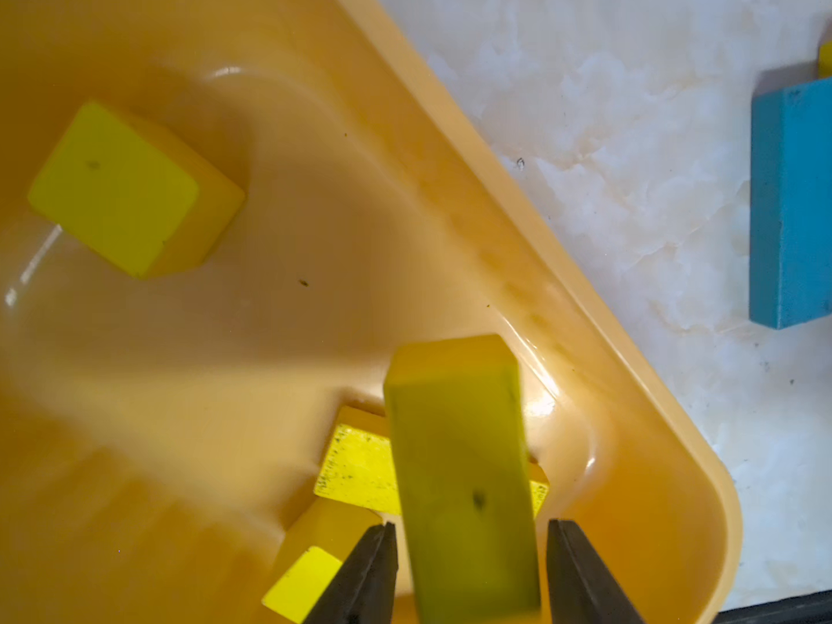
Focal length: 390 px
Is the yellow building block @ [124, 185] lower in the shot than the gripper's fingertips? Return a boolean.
False.
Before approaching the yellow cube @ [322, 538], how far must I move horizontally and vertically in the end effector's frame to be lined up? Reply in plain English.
The in-plane displacement from the gripper axis to the yellow cube @ [322, 538] amounts to 5.1 centimeters to the left and 3.6 centimeters down.
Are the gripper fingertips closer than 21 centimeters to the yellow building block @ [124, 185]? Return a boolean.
true
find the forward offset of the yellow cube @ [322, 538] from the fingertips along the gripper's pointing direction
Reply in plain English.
Approximately 2.9 centimeters.
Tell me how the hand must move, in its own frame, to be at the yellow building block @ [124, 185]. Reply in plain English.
The gripper should go 8.6 centimeters to the left, 7.3 centimeters up and 4.0 centimeters forward.
